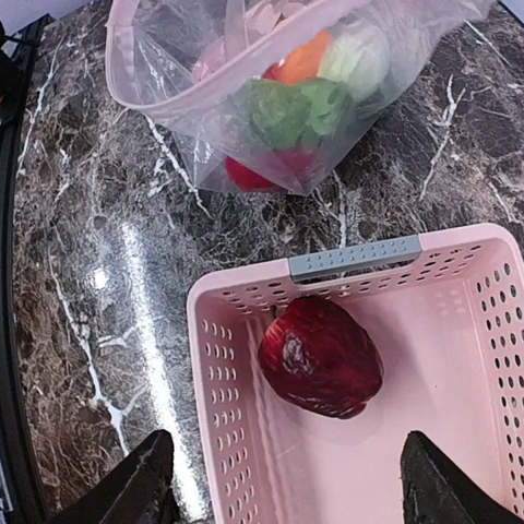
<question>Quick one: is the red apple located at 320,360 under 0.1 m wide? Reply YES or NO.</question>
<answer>YES</answer>
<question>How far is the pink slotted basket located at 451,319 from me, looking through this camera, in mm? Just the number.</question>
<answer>274</answer>
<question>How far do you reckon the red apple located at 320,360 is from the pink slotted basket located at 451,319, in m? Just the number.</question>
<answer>0.126</answer>
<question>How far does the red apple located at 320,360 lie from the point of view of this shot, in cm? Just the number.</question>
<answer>21.5</answer>
